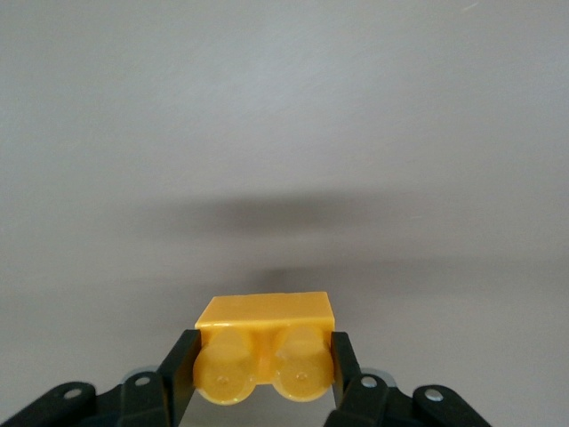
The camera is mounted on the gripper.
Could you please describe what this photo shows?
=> Two black gripper fingers hold a glossy yellow toy brick with two rounded studs facing the camera. Behind it is a plain, pale grey surface with soft, blurry shadows. Nothing else is in view.
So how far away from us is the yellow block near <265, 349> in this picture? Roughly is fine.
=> About 16 cm
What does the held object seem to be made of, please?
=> Shiny plastic
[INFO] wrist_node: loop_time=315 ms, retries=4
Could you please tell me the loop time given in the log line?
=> 315 ms
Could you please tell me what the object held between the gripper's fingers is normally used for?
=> Building toy models
